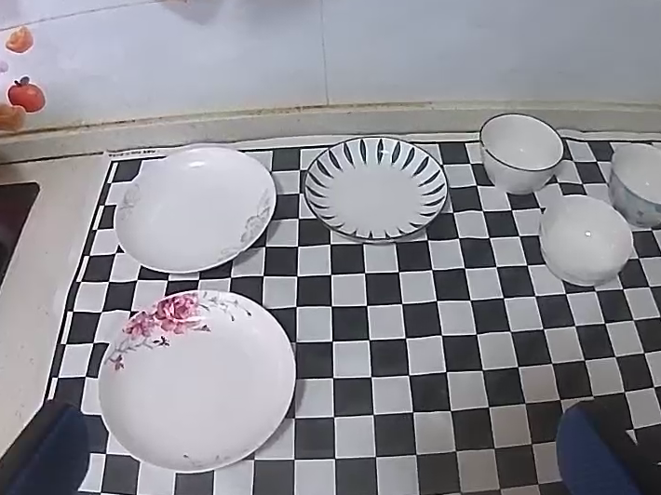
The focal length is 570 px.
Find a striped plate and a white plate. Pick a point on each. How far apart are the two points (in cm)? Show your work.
Striped plate: pixel (375, 190), depth: about 74.8 cm
White plate: pixel (196, 208), depth: about 75.2 cm
Gap across the image: about 23.8 cm
Depth gap = 75.2 - 74.8 = 0.4 cm
Distance = sqrt(gap across the image^2 + depth gap^2) = sqrt(23.8^2 + 0.4^2) = 23.8 cm
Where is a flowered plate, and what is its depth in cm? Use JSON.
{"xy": [198, 381], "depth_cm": 59.1}
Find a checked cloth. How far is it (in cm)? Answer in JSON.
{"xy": [411, 351], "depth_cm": 60.2}
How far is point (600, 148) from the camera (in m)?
0.79
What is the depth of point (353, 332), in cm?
62.0
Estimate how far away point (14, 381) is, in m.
0.59
